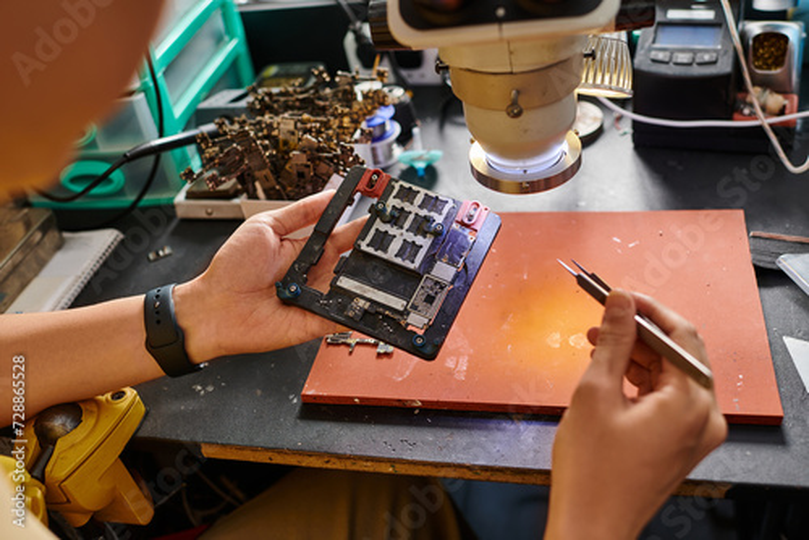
What's the minimum gripper opening that fits around the yellow tool at (88, 459)? -> about 4 inches
Would a ruler show the tweezers at (648, 330) as wider than 1 inch? True or false? -> false
Depth comparison between the red silicone work mat at (557, 317) and the tweezers at (648, 330): which is farther? -> the red silicone work mat
what depth is the yellow tool at (88, 459) at -> about 27 inches
